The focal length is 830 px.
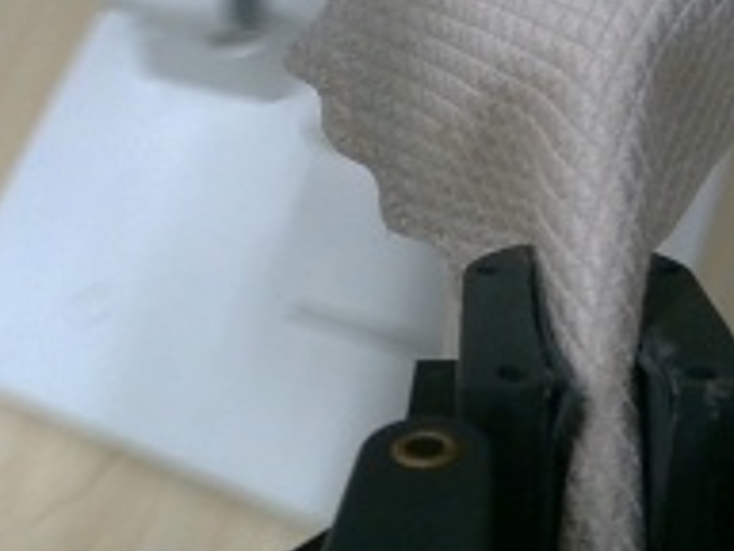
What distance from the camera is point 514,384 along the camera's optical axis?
2.99 inches

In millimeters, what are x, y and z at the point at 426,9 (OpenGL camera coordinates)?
(8, 33, -103)

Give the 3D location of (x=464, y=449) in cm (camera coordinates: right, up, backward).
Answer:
(0.8, -1.4, -6.9)

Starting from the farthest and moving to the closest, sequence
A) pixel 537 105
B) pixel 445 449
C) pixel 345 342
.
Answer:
1. pixel 345 342
2. pixel 537 105
3. pixel 445 449

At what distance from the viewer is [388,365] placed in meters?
0.17

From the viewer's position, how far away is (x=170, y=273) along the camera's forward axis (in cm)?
20.1

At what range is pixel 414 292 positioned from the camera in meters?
0.18

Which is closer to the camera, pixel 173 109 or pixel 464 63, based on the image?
pixel 464 63

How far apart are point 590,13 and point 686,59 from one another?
0.042ft

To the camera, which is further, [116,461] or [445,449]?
[116,461]

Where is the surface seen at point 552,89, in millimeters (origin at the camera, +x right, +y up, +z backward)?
(21, 21, -91)

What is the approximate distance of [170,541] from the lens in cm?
19.0

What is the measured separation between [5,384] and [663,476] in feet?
0.56

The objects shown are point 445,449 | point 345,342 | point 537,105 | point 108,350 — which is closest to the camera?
point 445,449

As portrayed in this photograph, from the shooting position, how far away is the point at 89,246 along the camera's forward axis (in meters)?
0.21

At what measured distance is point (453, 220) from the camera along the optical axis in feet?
0.40

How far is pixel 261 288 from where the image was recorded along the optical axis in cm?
19.1

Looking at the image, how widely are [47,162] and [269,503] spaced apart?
111mm

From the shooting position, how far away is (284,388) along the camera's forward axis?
0.18 meters

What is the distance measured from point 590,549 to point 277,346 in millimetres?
115

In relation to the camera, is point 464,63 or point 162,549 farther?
point 162,549

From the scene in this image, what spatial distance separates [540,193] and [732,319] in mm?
90

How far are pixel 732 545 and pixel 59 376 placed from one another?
16.6 centimetres
